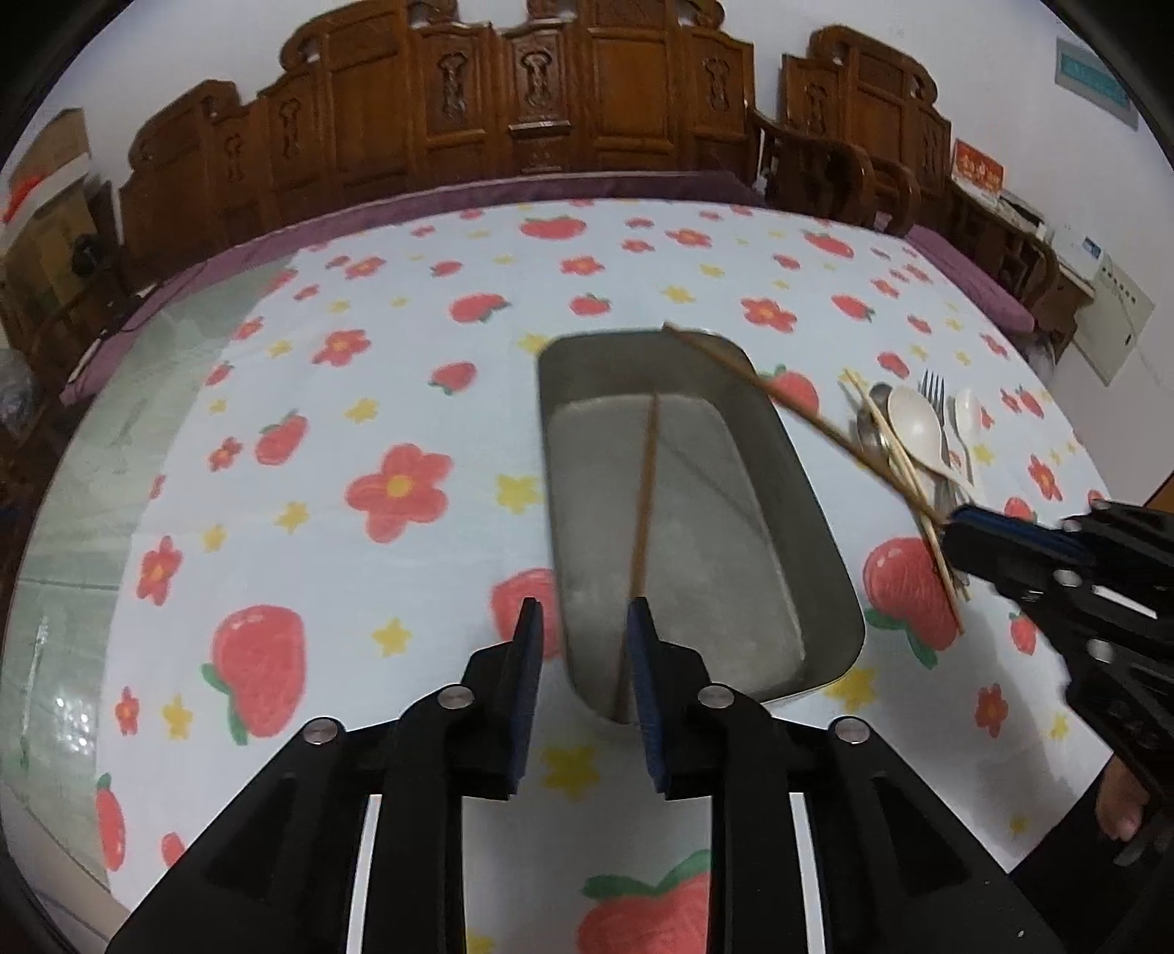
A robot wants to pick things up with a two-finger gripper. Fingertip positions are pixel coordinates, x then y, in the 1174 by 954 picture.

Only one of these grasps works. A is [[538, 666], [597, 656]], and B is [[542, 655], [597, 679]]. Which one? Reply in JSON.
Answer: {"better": "A", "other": "slips"}

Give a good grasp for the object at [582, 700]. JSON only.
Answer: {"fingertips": [[539, 673], [599, 660]]}

